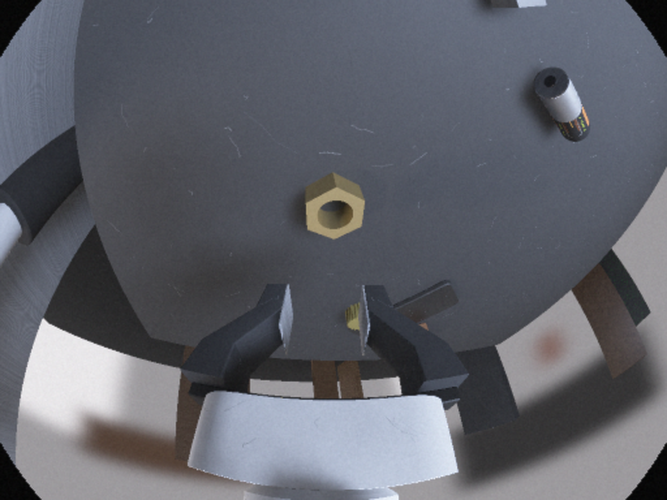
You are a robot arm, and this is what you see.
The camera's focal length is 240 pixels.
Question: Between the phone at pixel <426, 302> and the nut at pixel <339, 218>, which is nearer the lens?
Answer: The nut.

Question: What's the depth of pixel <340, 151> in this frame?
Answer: 14.7 cm.

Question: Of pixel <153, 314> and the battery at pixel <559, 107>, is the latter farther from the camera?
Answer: No.

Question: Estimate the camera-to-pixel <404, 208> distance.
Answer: 18.8 cm.

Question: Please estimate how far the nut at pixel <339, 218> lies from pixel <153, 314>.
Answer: 30.3 cm.

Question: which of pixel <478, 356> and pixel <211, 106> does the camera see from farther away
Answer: Pixel <478, 356>.

